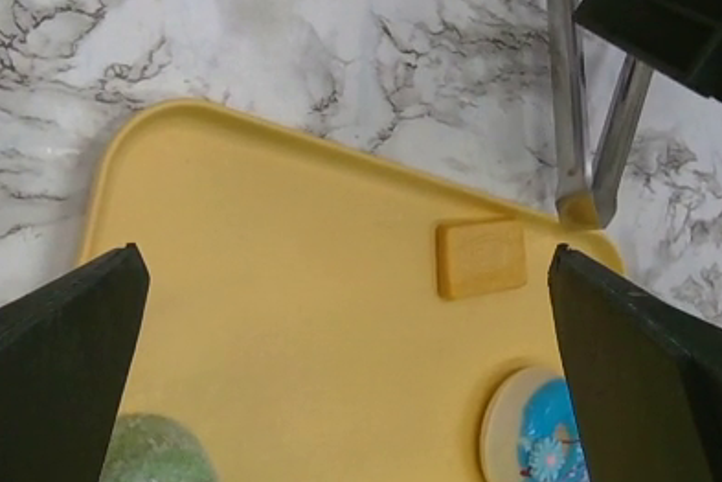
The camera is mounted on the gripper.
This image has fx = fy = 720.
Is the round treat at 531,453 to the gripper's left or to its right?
Right
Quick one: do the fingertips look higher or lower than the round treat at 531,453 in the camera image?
Higher
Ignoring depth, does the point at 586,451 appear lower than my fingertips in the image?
Yes
